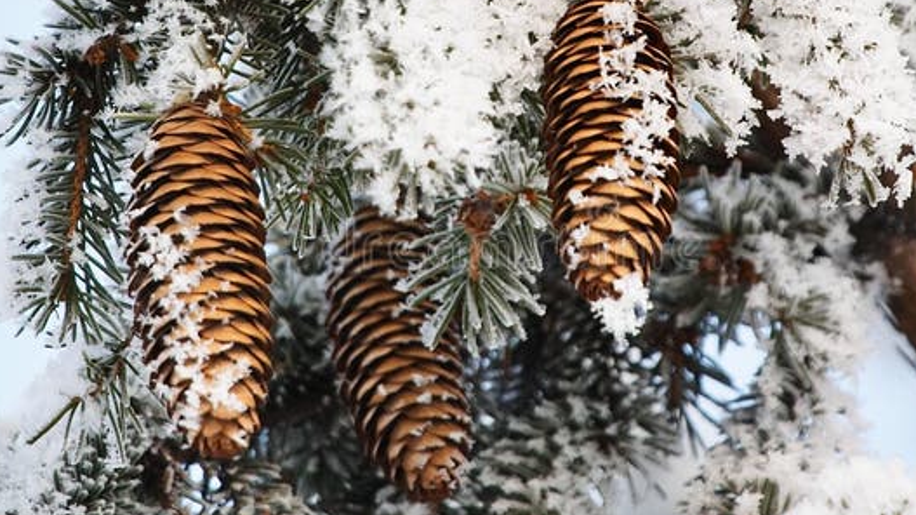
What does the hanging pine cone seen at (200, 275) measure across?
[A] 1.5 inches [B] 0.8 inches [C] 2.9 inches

[A] 1.5 inches

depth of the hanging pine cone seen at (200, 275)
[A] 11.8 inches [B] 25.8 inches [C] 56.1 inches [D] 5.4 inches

[B] 25.8 inches

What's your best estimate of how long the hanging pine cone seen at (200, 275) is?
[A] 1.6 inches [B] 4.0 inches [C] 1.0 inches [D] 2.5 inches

[B] 4.0 inches

